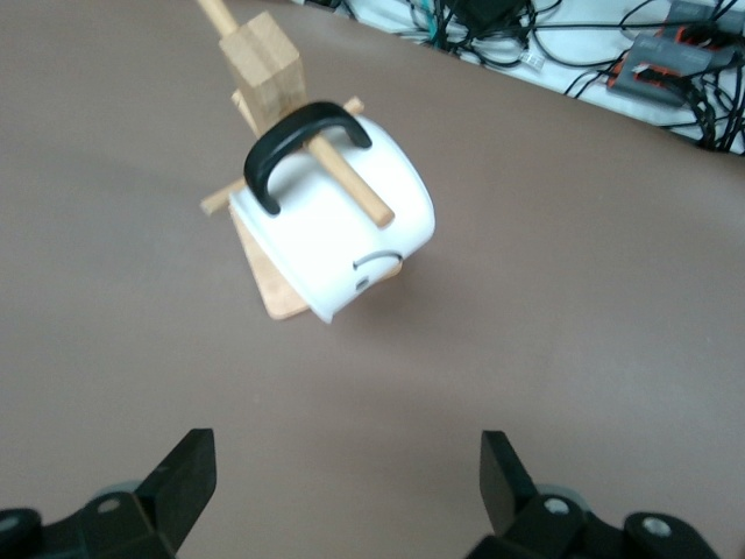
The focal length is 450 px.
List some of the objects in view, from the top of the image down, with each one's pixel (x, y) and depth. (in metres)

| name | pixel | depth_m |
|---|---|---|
| gray electronic box | [646, 50] | 0.539 |
| wooden mug rack | [265, 66] | 0.187 |
| white mug | [327, 249] | 0.232 |

